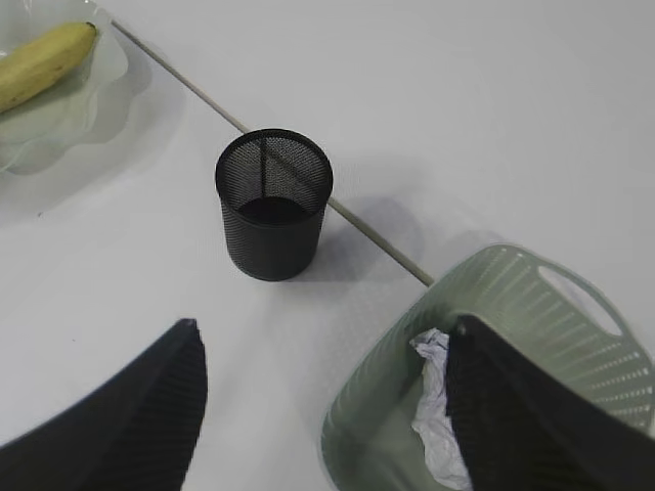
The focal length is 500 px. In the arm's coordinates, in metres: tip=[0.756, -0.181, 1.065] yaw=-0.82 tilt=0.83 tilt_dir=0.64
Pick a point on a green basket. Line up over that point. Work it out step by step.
Green basket: pixel (372, 447)
Where the gripper would land: (274, 404)
Offset right in the image ≈ 0.070 m
Offset up in the image ≈ -0.029 m
Image right, in the arm's axes = (cos(yaw), sin(yaw)) = (cos(-0.82), sin(-0.82)) = (0.682, -0.731)
Image up, in the arm's axes = (-sin(yaw), cos(yaw)) = (0.731, 0.682)
Move = offset right * image right + offset up * image up = 0.070 * (0.682, -0.731) + (-0.029) * (0.731, 0.682) = (0.027, -0.071) m
New position = tip + move = (0.756, -0.181) + (0.027, -0.071) = (0.783, -0.252) m
Length of the move = sqrt(0.027^2 + (-0.071)^2) = 0.076 m
Lined up already (within 0.02 m)? 0.076 >= 0.02, so no
